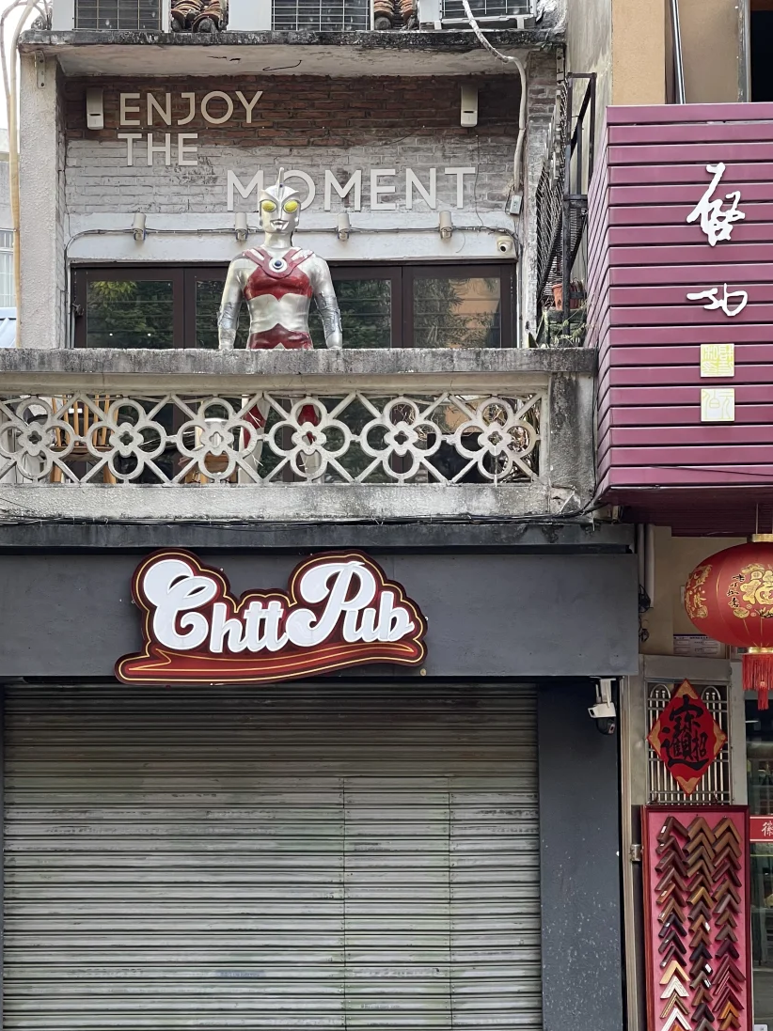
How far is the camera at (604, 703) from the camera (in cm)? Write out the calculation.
Edges: (604, 678), (604, 734)
True size ~ 27.7 cm
Size in pixels = 734 - 678 = 56 px
Focal length ~ 2500 px
Depth = focal length * true size / size in pixels = 2500 * 27.7 / 56 = 1236.6 cm
